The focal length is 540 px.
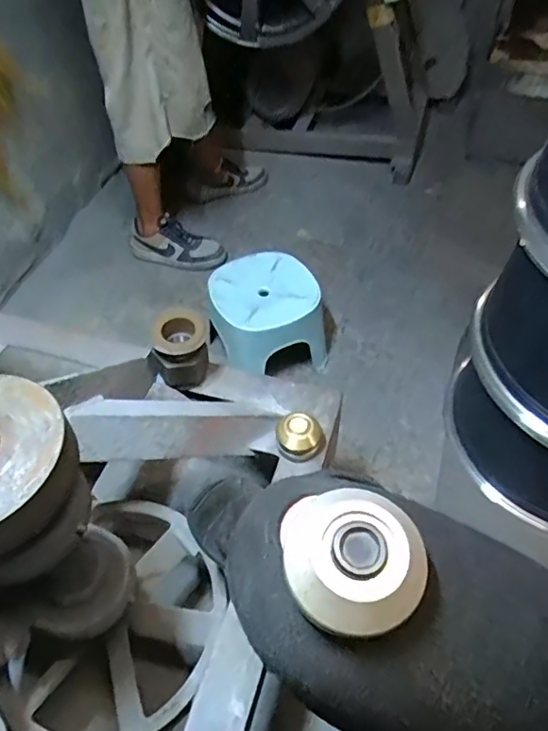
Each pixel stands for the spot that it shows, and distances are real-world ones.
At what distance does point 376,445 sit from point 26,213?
994mm

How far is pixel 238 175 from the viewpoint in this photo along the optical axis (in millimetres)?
1554

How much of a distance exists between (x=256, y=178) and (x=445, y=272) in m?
0.59

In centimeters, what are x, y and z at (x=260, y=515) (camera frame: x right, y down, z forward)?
(-0.7, 7.8, 28.3)

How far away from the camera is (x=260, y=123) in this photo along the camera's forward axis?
167.6cm

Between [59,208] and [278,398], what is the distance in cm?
94.3

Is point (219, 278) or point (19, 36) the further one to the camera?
point (19, 36)

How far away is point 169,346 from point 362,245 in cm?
82.4

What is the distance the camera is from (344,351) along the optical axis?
124.8cm

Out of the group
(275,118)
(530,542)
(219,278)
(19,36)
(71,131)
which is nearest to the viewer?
(530,542)

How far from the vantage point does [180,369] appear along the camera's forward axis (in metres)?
0.80

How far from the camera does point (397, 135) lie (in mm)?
1589

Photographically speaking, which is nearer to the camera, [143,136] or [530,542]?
[530,542]

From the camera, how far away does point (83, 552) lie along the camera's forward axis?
2.076ft

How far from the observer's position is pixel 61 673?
2.241 ft

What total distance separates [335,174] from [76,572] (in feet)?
4.58

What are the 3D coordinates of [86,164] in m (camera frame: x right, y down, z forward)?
(-0.525, -0.561, 1.512)

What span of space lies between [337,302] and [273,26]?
0.64m

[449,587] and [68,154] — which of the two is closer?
[449,587]

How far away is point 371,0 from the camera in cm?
130.7

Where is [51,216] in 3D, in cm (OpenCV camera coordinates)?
(-57.2, -38.3, 139.0)

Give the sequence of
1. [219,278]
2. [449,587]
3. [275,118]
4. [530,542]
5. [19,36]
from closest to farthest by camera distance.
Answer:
[449,587] → [530,542] → [219,278] → [19,36] → [275,118]

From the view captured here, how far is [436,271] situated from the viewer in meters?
1.44
